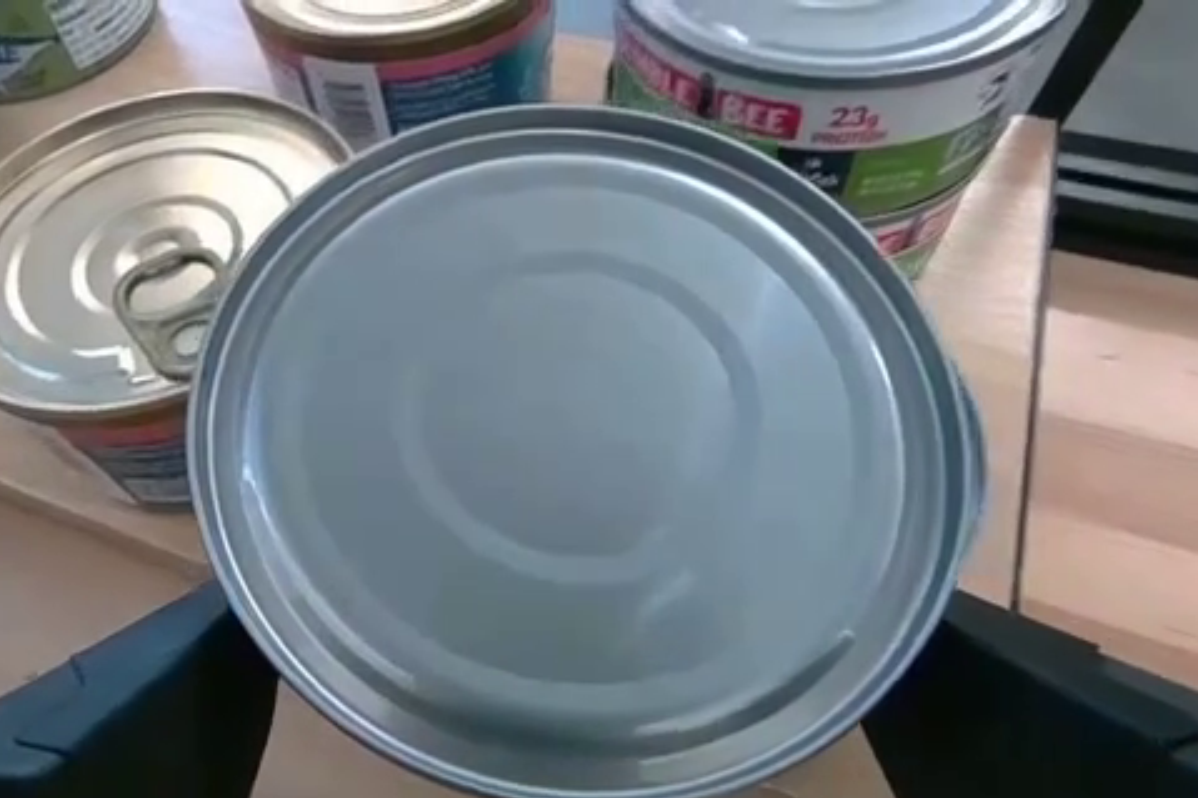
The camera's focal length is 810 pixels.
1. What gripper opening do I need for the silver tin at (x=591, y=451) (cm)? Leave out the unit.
7.9
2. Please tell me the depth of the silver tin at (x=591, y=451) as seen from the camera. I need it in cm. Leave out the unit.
8.4
